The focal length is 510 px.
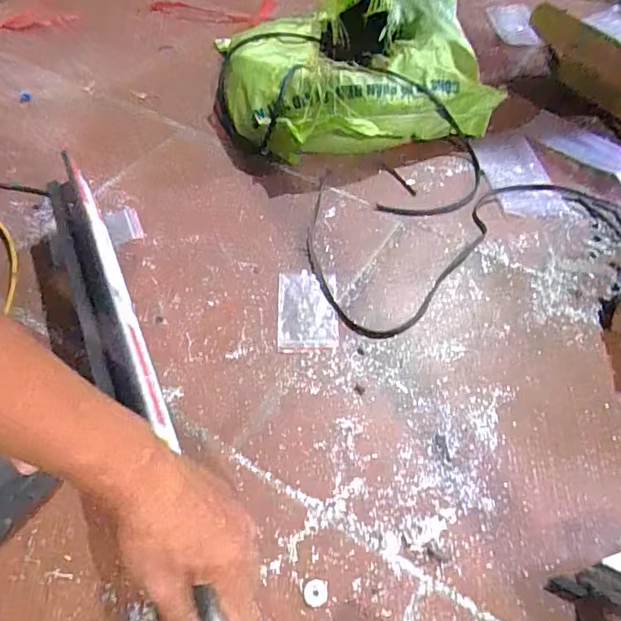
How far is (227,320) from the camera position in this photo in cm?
60.5

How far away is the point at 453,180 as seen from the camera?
2.552 feet

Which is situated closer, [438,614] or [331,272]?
[438,614]

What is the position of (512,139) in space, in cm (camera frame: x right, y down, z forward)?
(33.2, -28.1, 84.3)

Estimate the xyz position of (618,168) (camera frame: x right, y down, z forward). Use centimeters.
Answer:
(47.1, -21.8, 78.6)

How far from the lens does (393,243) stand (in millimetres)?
695

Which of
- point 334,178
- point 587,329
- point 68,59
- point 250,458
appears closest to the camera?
point 250,458

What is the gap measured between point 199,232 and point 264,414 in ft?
0.939

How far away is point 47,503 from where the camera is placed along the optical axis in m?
0.465

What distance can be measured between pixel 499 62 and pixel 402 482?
0.870 meters

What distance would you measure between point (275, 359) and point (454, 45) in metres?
0.622

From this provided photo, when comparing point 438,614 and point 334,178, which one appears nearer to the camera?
point 438,614

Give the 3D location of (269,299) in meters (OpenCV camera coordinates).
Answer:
(-0.050, -0.013, 0.625)

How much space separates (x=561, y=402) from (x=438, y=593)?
24.1 centimetres

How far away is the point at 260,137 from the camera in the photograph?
2.588 ft

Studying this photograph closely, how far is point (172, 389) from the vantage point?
21.55 inches

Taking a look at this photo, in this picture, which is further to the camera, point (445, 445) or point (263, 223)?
point (263, 223)

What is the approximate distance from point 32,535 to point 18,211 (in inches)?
17.91

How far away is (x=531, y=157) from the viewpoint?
80.1cm

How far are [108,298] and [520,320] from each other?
46.1cm

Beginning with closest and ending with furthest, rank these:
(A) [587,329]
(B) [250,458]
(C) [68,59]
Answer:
1. (B) [250,458]
2. (A) [587,329]
3. (C) [68,59]

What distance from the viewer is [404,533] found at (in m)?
0.463

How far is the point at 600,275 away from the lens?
0.663 m
